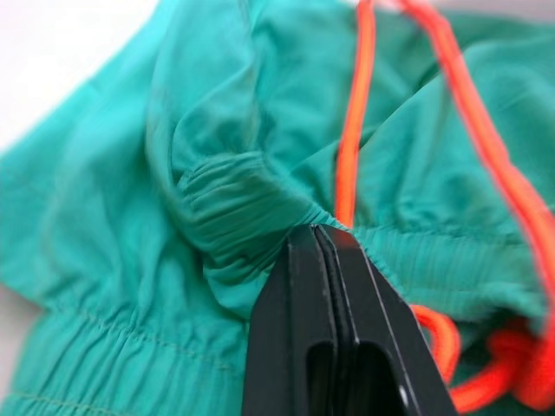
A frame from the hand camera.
Input: depth of the spot at (207, 228)
Output: 8.8 cm.
Input: depth of the spot at (287, 60)
Output: 13.0 cm.
Input: depth of the spot at (432, 175)
Output: 10.4 cm.
Input: depth of the spot at (441, 146)
Output: 10.8 cm.
Input: depth of the spot at (269, 269)
Output: 9.0 cm.
